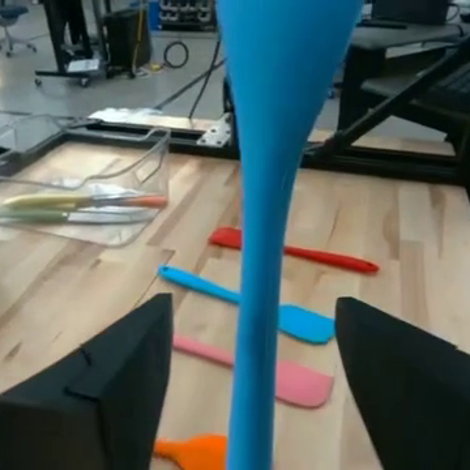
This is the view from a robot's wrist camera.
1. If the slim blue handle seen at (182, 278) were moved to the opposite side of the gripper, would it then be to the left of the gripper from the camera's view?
No
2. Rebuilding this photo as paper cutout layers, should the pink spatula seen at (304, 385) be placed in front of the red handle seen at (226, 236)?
Yes
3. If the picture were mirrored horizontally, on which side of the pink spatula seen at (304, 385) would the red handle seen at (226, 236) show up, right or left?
Right
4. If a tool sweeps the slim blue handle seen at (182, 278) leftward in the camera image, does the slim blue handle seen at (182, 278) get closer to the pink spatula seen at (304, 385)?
No
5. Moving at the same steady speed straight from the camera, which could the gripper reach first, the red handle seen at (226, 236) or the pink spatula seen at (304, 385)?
The pink spatula
